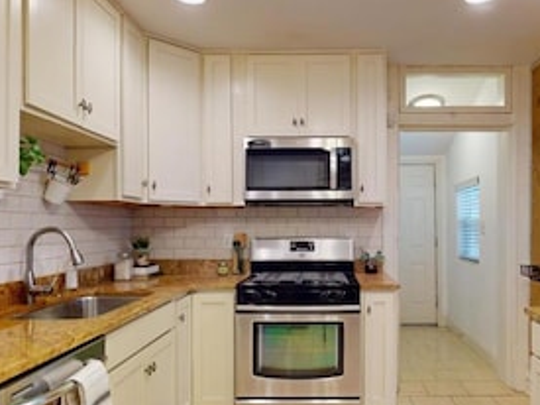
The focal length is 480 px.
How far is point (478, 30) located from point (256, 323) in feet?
7.39

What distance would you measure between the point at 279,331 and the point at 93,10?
1.97 meters

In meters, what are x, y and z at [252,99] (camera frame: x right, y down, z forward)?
(-0.09, -0.69, 3.33)

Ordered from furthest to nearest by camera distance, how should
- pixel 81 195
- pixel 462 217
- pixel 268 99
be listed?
pixel 462 217 → pixel 268 99 → pixel 81 195

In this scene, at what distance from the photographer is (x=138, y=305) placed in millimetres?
2167

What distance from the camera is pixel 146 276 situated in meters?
3.35

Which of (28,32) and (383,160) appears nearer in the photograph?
(28,32)

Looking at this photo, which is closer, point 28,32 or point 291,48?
point 28,32

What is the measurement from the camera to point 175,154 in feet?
10.6

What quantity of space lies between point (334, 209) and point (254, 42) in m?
1.28

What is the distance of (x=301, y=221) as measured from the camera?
11.6 ft

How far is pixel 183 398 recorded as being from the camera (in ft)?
9.21

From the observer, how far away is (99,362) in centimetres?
165

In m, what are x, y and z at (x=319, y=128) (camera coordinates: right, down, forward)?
(0.36, -0.49, 3.24)

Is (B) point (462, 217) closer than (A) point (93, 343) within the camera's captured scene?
No

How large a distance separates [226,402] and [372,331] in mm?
997

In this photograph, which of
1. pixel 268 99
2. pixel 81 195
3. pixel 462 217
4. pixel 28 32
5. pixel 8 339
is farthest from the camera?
pixel 462 217

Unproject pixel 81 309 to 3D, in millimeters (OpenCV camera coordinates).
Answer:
(-898, 533, 2445)

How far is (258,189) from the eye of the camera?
325 cm

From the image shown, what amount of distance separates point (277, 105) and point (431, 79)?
1.28m

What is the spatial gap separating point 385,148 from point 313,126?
0.53m

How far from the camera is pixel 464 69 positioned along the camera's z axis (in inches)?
138

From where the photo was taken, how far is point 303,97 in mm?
3271
